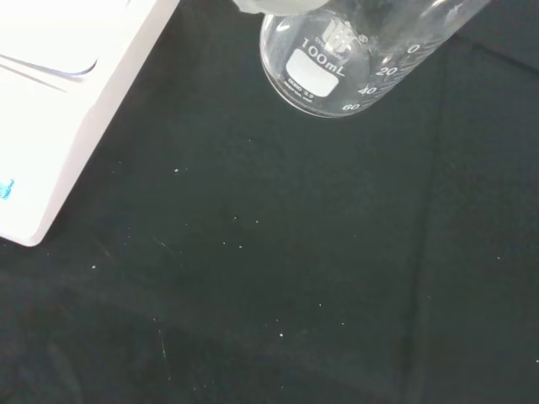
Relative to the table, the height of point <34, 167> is 39 millimetres.
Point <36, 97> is 54 millimetres above the table.
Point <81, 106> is 54 millimetres above the table.
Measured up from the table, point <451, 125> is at 0 millimetres.
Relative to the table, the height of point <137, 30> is 51 millimetres.
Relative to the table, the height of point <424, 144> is 0 millimetres.
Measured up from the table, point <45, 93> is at 55 millimetres.
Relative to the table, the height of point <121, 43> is 59 millimetres.
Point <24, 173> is 36 millimetres above the table.
